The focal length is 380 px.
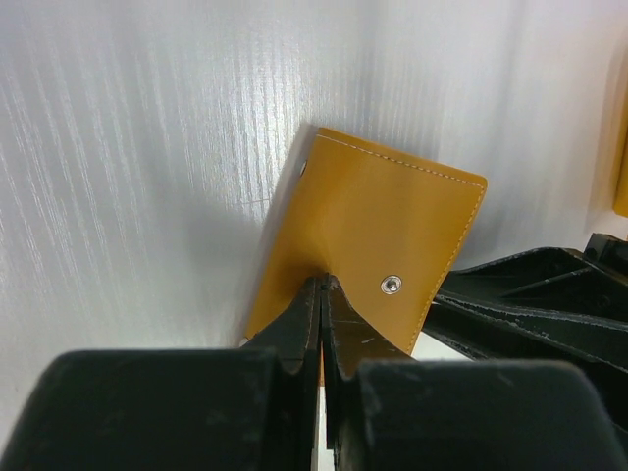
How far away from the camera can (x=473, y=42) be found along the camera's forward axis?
159mm

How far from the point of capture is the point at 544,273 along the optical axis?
187mm

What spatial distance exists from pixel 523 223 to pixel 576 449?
22.6 cm

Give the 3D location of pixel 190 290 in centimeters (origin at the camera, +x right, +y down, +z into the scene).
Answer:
(-4.6, 2.0, 13.7)

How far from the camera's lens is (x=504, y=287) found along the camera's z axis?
177 millimetres

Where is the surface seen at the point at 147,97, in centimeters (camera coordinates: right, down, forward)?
(-4.9, -3.9, 10.8)

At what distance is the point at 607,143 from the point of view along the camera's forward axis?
0.24 metres

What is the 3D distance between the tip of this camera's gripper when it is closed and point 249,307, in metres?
0.03

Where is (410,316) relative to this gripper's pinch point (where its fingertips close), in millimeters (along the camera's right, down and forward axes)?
(38, 15, 15)

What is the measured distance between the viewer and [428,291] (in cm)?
16.2

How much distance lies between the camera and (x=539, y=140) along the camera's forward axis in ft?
0.68

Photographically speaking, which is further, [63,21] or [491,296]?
[491,296]

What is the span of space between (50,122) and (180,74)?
0.119ft

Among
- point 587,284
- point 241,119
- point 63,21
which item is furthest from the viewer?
point 587,284

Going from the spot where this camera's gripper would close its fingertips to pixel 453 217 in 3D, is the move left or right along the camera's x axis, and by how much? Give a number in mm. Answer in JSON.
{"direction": "right", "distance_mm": 52}

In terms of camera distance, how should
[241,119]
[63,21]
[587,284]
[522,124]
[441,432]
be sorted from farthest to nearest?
[522,124]
[587,284]
[241,119]
[63,21]
[441,432]

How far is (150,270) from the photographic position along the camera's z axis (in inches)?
5.01

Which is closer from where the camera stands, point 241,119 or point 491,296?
point 241,119

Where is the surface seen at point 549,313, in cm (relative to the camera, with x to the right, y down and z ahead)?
(9.1, 3.1, 15.0)

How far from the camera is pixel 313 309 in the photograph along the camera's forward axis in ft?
0.35

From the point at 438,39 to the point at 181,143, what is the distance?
0.11m

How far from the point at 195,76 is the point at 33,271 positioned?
2.91 inches

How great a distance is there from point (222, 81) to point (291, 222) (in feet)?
0.17

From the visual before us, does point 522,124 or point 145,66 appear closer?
point 145,66

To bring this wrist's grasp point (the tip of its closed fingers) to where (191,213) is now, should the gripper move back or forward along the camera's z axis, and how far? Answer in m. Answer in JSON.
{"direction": "back", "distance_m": 0.022}

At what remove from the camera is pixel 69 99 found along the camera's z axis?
0.10 m

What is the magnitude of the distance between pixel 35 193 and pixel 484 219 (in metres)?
0.20
